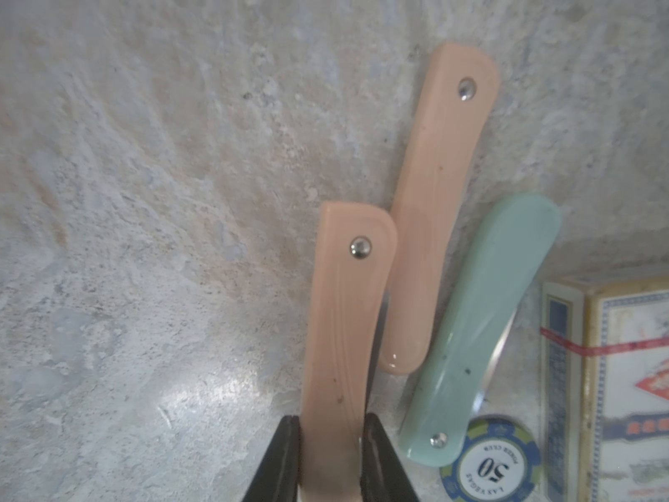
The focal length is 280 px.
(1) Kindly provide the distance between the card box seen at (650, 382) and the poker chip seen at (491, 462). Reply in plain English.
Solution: It's about 0.060 meters.
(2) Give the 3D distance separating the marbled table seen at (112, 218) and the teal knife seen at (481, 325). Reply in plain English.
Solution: Best guess: 0.136 meters.
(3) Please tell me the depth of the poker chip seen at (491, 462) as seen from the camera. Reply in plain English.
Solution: It's 0.111 meters away.
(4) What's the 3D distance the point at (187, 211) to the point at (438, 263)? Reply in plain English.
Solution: Best guess: 0.089 meters.
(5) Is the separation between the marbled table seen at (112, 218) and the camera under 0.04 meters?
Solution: No
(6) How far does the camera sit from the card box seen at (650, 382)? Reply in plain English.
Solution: The camera is 0.092 meters from the card box seen at (650, 382).
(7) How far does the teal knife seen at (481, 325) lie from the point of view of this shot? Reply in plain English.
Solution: That's 0.100 meters.
